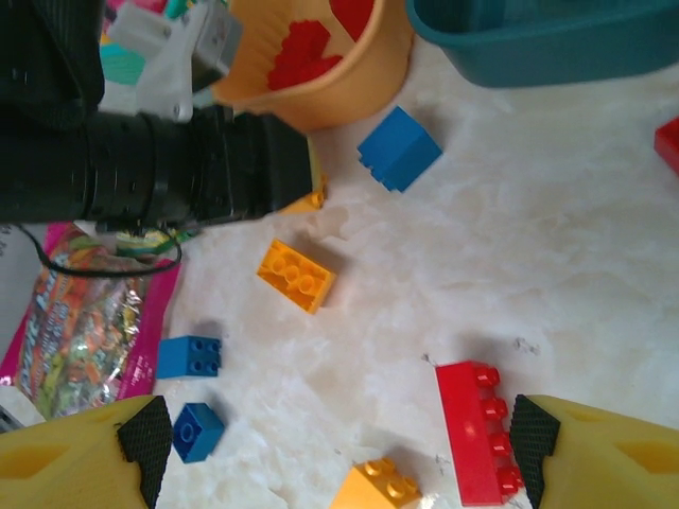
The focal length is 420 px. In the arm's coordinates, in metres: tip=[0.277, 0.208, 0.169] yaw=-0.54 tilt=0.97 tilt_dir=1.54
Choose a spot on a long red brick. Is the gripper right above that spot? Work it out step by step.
Long red brick: at (477, 429)
Spot straight below the gripper: (502, 413)
Gap right in the image ≈ -0.011 m
Gap up in the image ≈ -0.008 m
Image right, in the arm's axes = (cos(yaw), sin(yaw)) = (cos(-0.54), sin(-0.54)) = (0.858, -0.514)
Image up, in the arm's axes = (-sin(yaw), cos(yaw)) = (0.514, 0.858)
Move = gap right · image right + gap up · image up = -0.011 · (0.858, -0.514) + (-0.008) · (0.514, 0.858) = (-0.014, -0.001) m
New position = tip + move = (0.277, 0.208) + (-0.014, -0.001) = (0.263, 0.207) m
Length of the move = √((-0.014)² + (-0.001)²) = 0.014 m
Lined up (within 0.02 m)? 0.014 < 0.02, so yes
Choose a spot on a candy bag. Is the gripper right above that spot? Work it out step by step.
Candy bag: at (86, 319)
Spot straight below the gripper: (502, 413)
Gap right in the image ≈ -0.367 m
Gap up in the image ≈ 0.083 m
Image right, in the arm's axes = (cos(yaw), sin(yaw)) = (cos(-0.54), sin(-0.54)) = (0.858, -0.514)
Image up, in the arm's axes = (-sin(yaw), cos(yaw)) = (0.514, 0.858)
Move = gap right · image right + gap up · image up = -0.367 · (0.858, -0.514) + 0.083 · (0.514, 0.858) = (-0.272, 0.260) m
New position = tip + move = (0.277, 0.208) + (-0.272, 0.260) = (0.005, 0.468) m
Length of the move = √((-0.272)² + 0.260²) = 0.376 m
Lined up (within 0.02 m)? 0.376 ≥ 0.02, so no
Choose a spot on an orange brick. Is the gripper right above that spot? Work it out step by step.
Orange brick: at (295, 274)
Spot straight below the gripper: (502, 413)
Gap right in the image ≈ -0.136 m
Gap up in the image ≈ 0.095 m
Image right, in the arm's axes = (cos(yaw), sin(yaw)) = (cos(-0.54), sin(-0.54)) = (0.858, -0.514)
Image up, in the arm's axes = (-sin(yaw), cos(yaw)) = (0.514, 0.858)
Move = gap right · image right + gap up · image up = -0.136 · (0.858, -0.514) + 0.095 · (0.514, 0.858) = (-0.068, 0.151) m
New position = tip + move = (0.277, 0.208) + (-0.068, 0.151) = (0.209, 0.359) m
Length of the move = √((-0.068)² + 0.151²) = 0.166 m
Lined up (within 0.02 m)? 0.166 ≥ 0.02, so no
